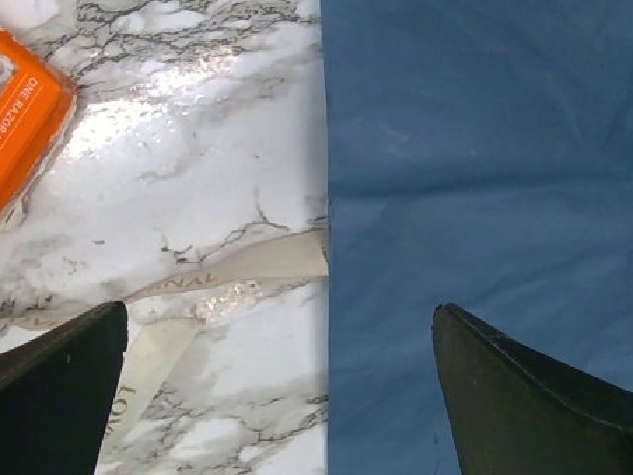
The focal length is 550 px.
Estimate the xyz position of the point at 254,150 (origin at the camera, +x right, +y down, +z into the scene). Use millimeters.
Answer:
(-31, -43, 273)

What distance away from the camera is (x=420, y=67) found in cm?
27.3

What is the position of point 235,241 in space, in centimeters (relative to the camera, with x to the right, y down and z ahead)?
(-4.2, 0.2, 28.3)

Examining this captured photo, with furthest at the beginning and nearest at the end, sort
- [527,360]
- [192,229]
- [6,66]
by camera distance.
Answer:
[192,229], [6,66], [527,360]

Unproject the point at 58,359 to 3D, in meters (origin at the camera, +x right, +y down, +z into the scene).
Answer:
(-0.052, 0.024, 0.107)

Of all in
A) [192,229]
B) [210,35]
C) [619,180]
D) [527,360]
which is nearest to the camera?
[527,360]

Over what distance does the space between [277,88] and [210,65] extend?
3.4cm

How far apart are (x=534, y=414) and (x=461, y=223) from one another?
217 mm

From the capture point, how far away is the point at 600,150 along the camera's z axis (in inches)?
11.66

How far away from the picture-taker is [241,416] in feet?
1.018

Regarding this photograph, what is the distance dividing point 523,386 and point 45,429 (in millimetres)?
87

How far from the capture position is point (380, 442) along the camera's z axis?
32.5 cm

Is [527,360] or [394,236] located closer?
[527,360]

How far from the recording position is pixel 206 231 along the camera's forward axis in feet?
0.920

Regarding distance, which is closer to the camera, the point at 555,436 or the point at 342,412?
the point at 555,436

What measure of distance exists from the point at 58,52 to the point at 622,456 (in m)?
0.267

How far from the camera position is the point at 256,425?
1.026 ft

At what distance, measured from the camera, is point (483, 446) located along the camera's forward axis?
11.0 centimetres

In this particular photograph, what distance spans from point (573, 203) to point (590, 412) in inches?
9.90

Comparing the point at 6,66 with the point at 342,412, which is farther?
the point at 342,412

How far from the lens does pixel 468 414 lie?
0.120 m

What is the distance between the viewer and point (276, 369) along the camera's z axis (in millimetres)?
305

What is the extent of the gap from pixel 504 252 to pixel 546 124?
7.1cm
